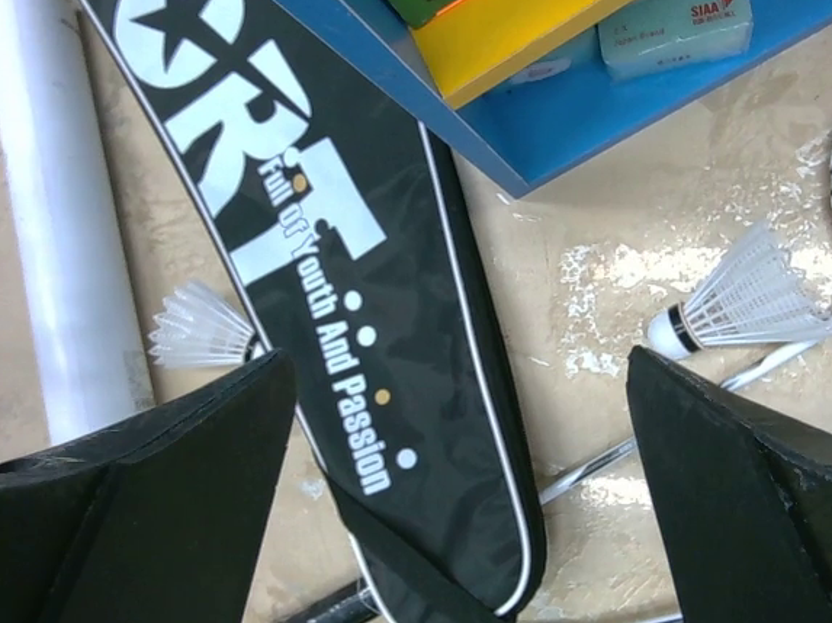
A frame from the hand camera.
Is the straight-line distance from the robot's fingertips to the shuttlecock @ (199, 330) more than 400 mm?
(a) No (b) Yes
a
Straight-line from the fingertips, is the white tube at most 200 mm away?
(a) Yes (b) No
b
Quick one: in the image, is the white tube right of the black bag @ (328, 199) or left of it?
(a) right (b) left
b
